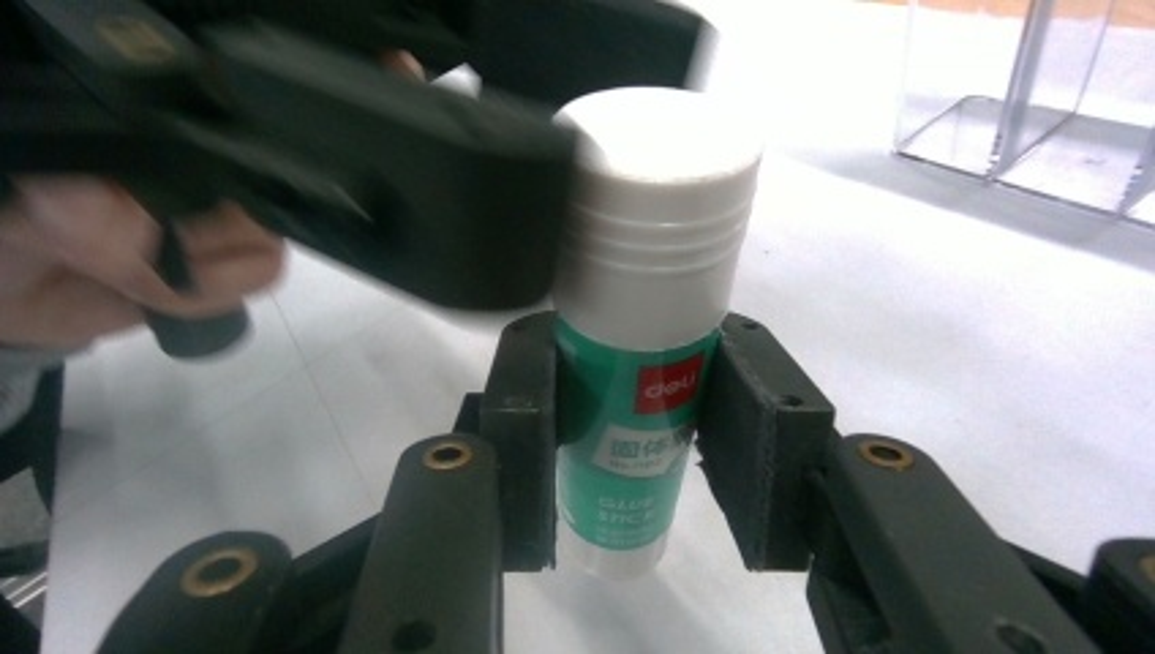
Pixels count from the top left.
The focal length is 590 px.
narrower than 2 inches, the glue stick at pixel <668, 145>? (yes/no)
yes
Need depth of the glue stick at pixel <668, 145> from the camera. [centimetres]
roughly 7 centimetres
